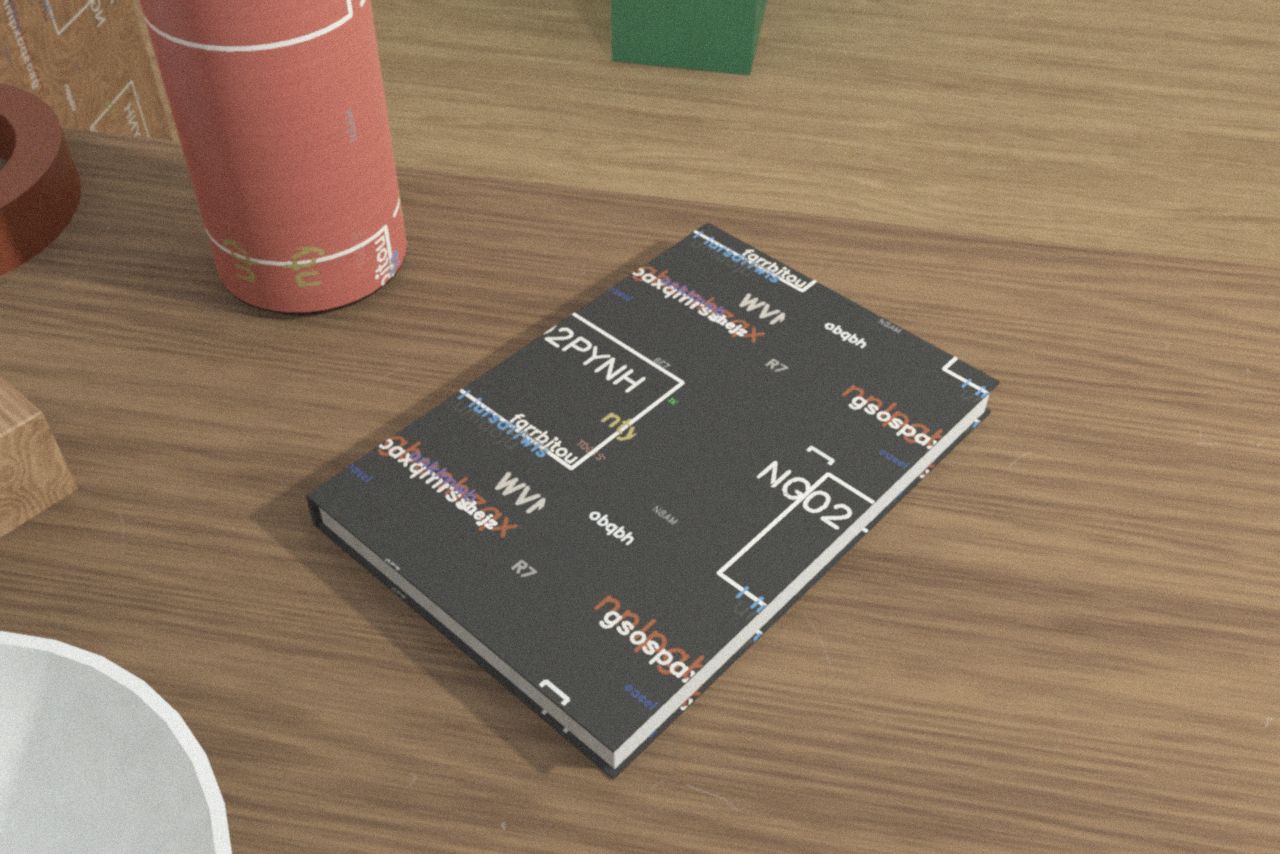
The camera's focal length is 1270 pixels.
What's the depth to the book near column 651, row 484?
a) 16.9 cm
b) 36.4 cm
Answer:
b
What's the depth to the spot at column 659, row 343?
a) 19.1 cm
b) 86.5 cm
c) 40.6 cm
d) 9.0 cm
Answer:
c
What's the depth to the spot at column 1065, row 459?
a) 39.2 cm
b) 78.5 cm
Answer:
a
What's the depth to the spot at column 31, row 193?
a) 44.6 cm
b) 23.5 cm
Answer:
a
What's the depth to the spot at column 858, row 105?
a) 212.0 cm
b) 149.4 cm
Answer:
a
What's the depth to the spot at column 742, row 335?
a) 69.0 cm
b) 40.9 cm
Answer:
b
